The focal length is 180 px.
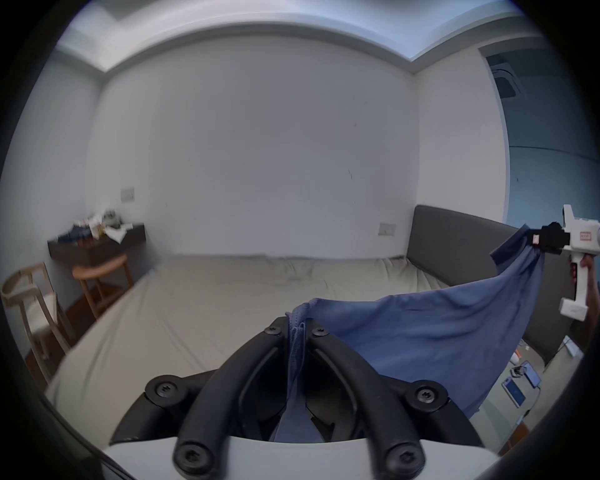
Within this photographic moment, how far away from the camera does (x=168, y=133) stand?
930 millimetres

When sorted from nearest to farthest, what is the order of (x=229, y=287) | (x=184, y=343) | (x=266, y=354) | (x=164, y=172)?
(x=266, y=354)
(x=184, y=343)
(x=229, y=287)
(x=164, y=172)

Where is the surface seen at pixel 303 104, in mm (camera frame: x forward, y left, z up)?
(1027, -21, 974)

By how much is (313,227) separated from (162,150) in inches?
52.01

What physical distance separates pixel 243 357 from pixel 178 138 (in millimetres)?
1482

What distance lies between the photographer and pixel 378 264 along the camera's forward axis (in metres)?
1.290

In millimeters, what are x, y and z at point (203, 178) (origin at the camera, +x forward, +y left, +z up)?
(1085, 682, 441)

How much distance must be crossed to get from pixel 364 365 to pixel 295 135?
4.254 feet

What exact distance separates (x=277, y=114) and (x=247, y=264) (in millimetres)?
1068

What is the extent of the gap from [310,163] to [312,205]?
0.987ft

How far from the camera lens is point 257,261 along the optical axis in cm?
122.4

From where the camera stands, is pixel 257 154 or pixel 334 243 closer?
pixel 257 154

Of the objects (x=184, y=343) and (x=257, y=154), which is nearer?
(x=184, y=343)

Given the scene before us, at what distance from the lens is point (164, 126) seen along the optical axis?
902 mm

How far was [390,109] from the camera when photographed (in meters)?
1.095

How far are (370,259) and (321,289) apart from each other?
26.07 inches

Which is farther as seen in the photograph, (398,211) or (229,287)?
(398,211)

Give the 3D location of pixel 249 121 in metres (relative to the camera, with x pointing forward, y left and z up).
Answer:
(1.019, 0.350, 0.822)

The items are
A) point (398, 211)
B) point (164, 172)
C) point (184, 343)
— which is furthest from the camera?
point (398, 211)

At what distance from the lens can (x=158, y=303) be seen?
2.056 feet

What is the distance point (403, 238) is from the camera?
142.3cm

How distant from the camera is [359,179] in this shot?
1.238m

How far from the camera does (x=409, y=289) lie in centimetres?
92.2
